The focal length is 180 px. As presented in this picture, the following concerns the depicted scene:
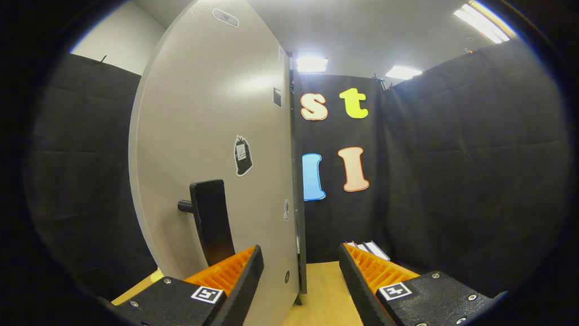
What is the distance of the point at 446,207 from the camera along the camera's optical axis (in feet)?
2.10

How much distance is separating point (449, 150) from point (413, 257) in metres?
0.72

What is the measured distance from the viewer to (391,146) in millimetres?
1066

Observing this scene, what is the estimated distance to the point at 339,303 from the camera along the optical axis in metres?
0.43

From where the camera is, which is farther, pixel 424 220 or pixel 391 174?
pixel 391 174

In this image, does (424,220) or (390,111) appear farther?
(390,111)

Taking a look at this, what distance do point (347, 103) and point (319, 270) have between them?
1201mm

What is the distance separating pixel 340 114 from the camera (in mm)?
1188

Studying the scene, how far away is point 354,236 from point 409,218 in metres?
0.37

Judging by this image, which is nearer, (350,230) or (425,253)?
(425,253)

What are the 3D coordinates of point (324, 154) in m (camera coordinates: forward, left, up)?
(1.142, -0.222, 0.060)

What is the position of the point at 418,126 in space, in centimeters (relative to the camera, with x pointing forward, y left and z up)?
(87.0, -74.7, 25.5)

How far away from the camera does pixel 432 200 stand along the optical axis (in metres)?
0.73

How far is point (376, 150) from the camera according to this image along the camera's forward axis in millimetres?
1115

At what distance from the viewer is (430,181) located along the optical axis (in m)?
0.77

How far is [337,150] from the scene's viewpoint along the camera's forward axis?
44.86 inches

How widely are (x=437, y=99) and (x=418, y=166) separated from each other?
465 millimetres

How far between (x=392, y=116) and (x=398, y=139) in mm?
204

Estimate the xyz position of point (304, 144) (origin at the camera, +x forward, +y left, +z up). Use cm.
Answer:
(116.9, -9.6, 13.9)

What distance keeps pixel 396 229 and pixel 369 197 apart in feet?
0.96

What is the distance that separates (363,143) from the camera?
113.3cm
